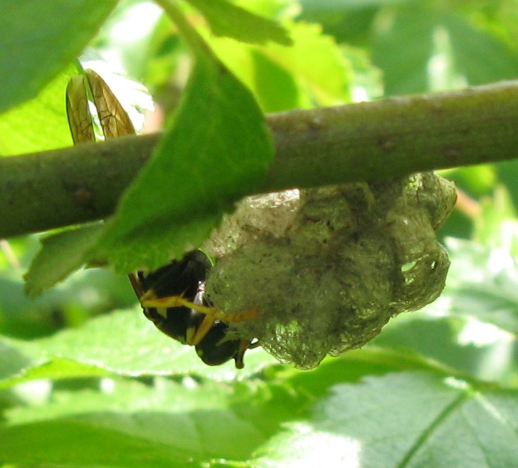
### how long the wasp at (176, 277) in real life
In cm, please. No need to be exact.
2cm

### I'm wondering how far the paper nest cell at (331, 263) is from the wasp at (176, 277).
1. 6cm
2. 2cm
3. 3cm
4. 11cm
2. 2cm

